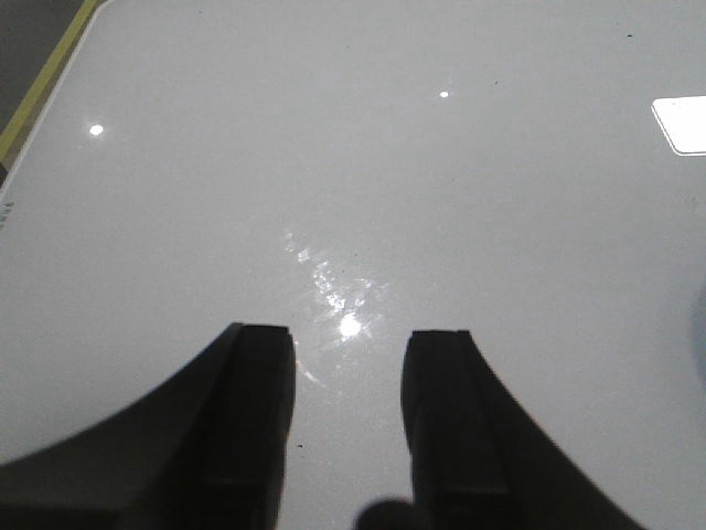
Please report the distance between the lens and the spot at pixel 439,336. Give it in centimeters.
11.3cm.
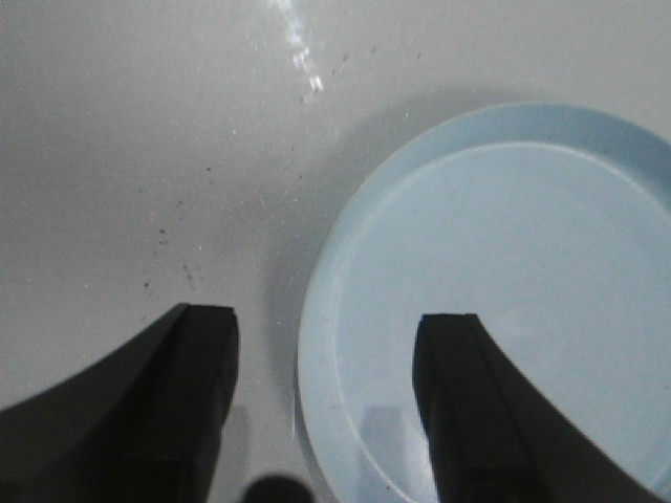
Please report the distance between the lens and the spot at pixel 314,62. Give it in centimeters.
20.3cm.
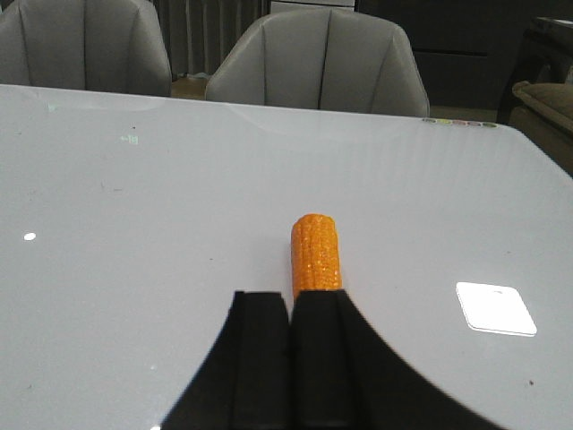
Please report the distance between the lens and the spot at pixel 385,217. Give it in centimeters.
51.0cm.
